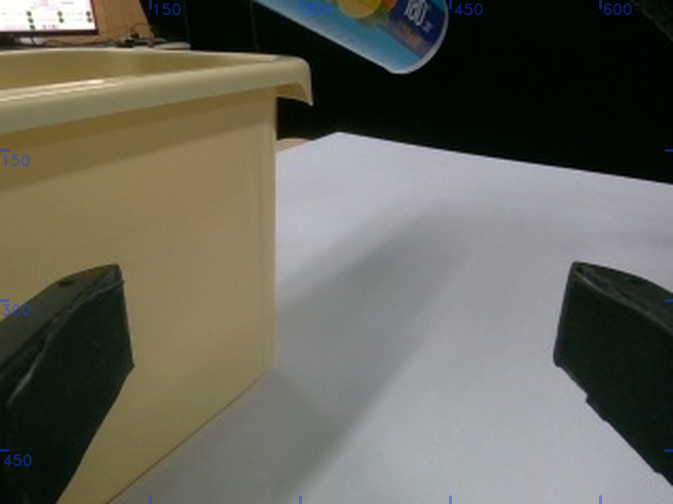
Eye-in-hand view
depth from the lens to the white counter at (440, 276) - 342 mm
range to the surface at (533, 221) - 435 mm
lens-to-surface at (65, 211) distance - 122 mm
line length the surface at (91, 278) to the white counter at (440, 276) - 288 mm
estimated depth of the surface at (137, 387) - 165 mm
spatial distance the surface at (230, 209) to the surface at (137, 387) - 77 mm
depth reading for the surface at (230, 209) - 180 mm
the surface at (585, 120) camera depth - 799 mm
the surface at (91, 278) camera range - 81 mm
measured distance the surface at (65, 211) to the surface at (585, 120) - 862 mm
